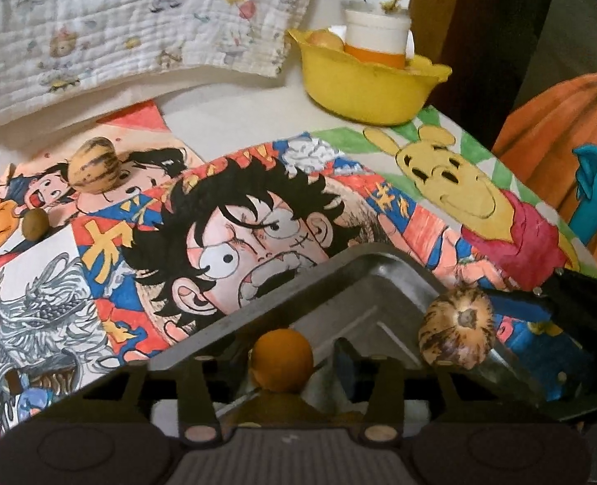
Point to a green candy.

No green candy visible.

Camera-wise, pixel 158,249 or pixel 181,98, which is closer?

pixel 158,249

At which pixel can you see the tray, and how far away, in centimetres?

371,269, 22.1 centimetres

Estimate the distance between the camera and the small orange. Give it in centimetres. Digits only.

13.7

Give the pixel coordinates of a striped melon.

457,327

